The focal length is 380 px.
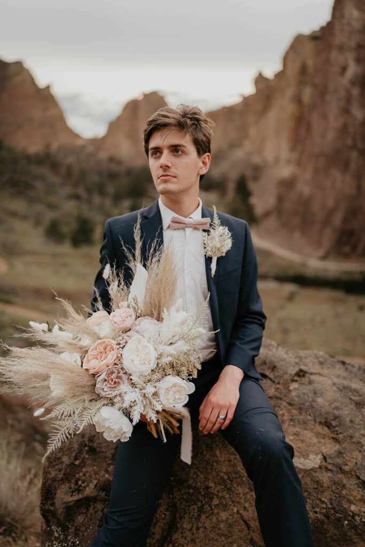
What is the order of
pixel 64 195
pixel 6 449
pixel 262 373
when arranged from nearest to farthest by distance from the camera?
pixel 262 373, pixel 6 449, pixel 64 195

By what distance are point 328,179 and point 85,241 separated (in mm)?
16074

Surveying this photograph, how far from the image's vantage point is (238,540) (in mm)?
2277

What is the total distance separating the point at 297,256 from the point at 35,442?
72.3 feet

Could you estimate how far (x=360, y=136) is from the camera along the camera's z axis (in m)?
23.2

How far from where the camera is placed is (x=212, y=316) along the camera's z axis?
2.38 meters

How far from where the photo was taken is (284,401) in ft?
9.32

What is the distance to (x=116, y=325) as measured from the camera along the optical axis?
178 centimetres

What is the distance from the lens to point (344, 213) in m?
23.6

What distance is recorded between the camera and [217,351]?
244 cm

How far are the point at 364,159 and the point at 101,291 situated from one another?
24526mm

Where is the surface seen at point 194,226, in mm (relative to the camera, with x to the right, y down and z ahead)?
(76, -307, 2473)

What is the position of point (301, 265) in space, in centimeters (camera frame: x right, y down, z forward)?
(702, -46, 2242)

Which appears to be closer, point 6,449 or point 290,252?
point 6,449

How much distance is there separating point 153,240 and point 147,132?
729 millimetres

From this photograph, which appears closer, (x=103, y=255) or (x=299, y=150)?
(x=103, y=255)

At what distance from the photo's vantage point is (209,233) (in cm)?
251

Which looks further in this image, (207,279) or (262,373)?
(262,373)

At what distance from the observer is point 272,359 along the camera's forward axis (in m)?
3.14

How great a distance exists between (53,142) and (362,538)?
215 ft

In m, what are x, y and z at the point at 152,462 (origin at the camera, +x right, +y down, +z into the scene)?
(-0.17, 1.05, 2.11)

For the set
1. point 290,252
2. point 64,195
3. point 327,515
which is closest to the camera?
point 327,515

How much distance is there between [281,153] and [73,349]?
114 ft
